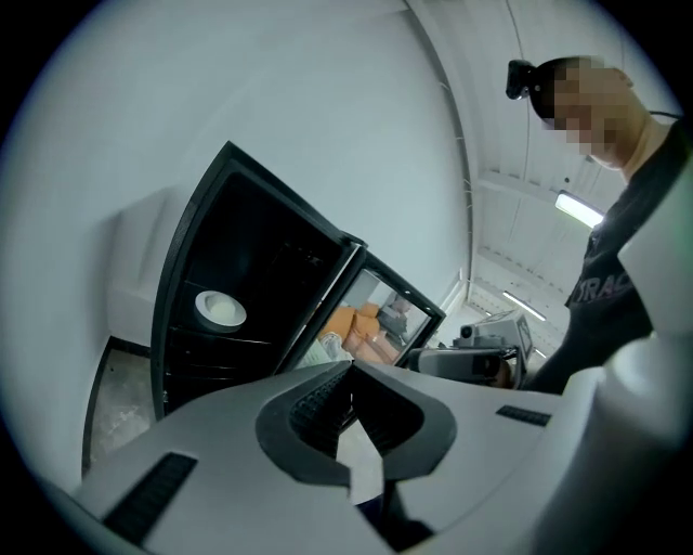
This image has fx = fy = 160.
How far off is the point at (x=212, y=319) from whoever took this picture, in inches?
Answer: 13.2
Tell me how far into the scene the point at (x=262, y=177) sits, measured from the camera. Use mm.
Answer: 238
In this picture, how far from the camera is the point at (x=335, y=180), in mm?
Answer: 805
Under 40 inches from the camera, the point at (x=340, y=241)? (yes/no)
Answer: Yes
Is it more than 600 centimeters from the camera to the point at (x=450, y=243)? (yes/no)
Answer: No
